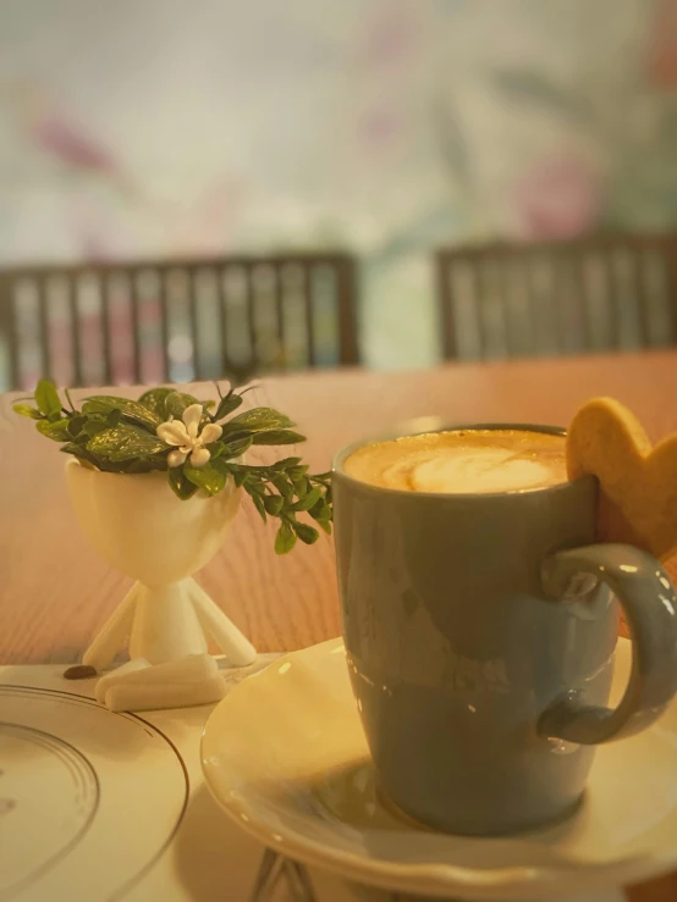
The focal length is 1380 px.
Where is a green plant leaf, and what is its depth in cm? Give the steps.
Pixel: (125, 443)
Edges: (87, 443), (164, 443)
Apparent span = 164 − 87 = 77 px
Actual span ≈ 2.8 cm
Depth = focal length × actual span ÷ apparent span = 1380 × 2.8 ÷ 77 = 50.2 cm
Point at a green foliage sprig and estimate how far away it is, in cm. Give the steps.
Pixel: (198, 453)
Edges: (17, 404), (330, 494)
Apparent span = √((330 − 17)² + (494 − 404)²) = 326 px
Actual span ≈ 12.3 cm
Depth = focal length × actual span ÷ apparent span = 1380 × 12.3 ÷ 326 = 52.1 cm
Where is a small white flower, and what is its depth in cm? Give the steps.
Pixel: (188, 437)
Edges: (172, 465), (202, 408)
Apparent span = √((202 − 172)² + (465 − 408)²) = 64 px
Actual span ≈ 2.4 cm
Depth = focal length × actual span ÷ apparent span = 1380 × 2.4 ÷ 64 = 51.8 cm
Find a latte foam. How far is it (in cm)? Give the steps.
Pixel: (463, 461)
Edges: (346, 464), (563, 459)
Apparent span = √((563 − 346)² + (464 − 459)²) = 217 px
Actual span ≈ 7.0 cm
Depth = focal length × actual span ÷ apparent span = 1380 × 7.0 ÷ 217 = 44.5 cm
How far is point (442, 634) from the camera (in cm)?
41.0
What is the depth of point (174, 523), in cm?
51.0
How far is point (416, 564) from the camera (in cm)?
41.0
